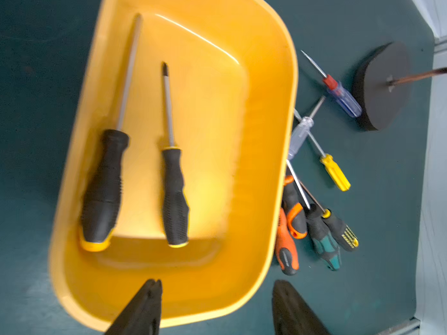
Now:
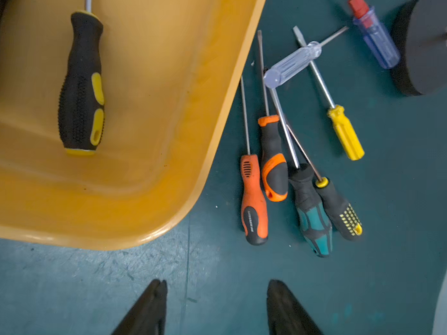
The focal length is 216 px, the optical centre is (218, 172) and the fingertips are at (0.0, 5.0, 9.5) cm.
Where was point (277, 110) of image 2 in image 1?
[291, 171]
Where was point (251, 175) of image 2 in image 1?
[281, 224]
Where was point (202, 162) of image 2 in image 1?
[270, 231]
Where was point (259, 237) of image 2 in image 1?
[293, 269]
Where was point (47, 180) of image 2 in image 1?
[156, 269]
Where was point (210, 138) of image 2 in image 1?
[272, 214]
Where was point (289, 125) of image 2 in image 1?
[298, 179]
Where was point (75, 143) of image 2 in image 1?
[180, 241]
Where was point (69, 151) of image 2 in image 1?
[173, 246]
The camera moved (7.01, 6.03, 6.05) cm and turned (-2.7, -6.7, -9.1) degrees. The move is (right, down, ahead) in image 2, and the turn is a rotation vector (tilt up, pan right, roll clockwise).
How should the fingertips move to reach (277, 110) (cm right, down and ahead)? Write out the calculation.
In image 1: (291, 171)
Lens distortion: small
Corrected for the turn = (291, 171) rotated by (2.7, 6.7, 9.1) degrees = (320, 175)
Shift in y = 175 - 110 = 65 px
Pixels from centre = 175 - 172 = 3 px
Depth = (focal length * move down - pixels from centre * move ahead) / shift = (216 * 6.03 - 3 * 6.05) / 65 = (1302.48 - 18.15) / 65 = 1284.33 / 65 = 19.8 cm
Right of the camera: about 5.4 cm
Down from the camera: about -5.3 cm
From the fingertips = (right, down, depth) - fingertips = (5.4, -5.3, 19.8) - (0.0, 5.0, 9.5) = (5.4, -10.3, 10.3) cm
Between the fingers? no
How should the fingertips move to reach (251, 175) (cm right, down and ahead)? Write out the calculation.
In image 1: (281, 224)
Lens distortion: small, but non-square pixels can throw off triangulation
Depth: about 20.3 cm
Right of the camera = (x - centre x) * depth / focal length = (251 - 218) * 20.3 / 216 = 3.1 cm
Down from the camera = (y - centre y) * depth / focal length = (175 - 172) * 20.3 / 216 = 0.3 cm
From the fingertips = (right, down, depth) - fingertips = (3.1, 0.3, 20.3) - (0.0, 5.0, 9.5) = (3.1, -4.7, 10.8) cm
Between the fingers? no
